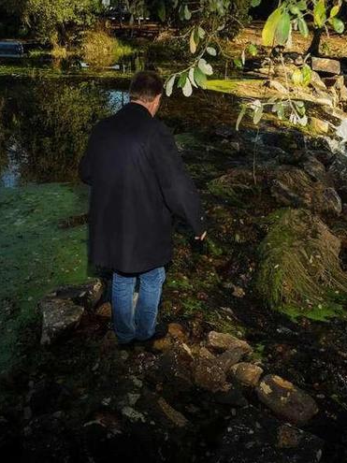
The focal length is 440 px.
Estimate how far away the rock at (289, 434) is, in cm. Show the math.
Edge pixels: (276, 436), (302, 436)
Real size ≈ 17.0 cm
Apparent size = 302 - 276 = 26 px
Distance = focal length * real size / apparent size = 440 * 17.0 / 26 = 287.7 cm
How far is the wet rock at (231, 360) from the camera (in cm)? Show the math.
Edge pixels: (221, 367), (248, 349)
Real size ≈ 26.7 cm
Apparent size = sqrt((248 - 221)^2 + (367 - 349)^2) = 32 px
Distance = focal length * real size / apparent size = 440 * 26.7 / 32 = 367.1 cm
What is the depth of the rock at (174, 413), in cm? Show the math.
Edge pixels: (156, 401), (187, 426)
Real size ≈ 27.0 cm
Apparent size = sqrt((187 - 156)^2 + (426 - 401)^2) = 40 px
Distance = focal length * real size / apparent size = 440 * 27.0 / 40 = 297.0 cm
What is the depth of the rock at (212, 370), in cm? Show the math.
Edge pixels: (205, 348), (205, 389)
Real size ≈ 32.6 cm
Apparent size = 389 - 348 = 41 px
Distance = focal length * real size / apparent size = 440 * 32.6 / 41 = 349.9 cm
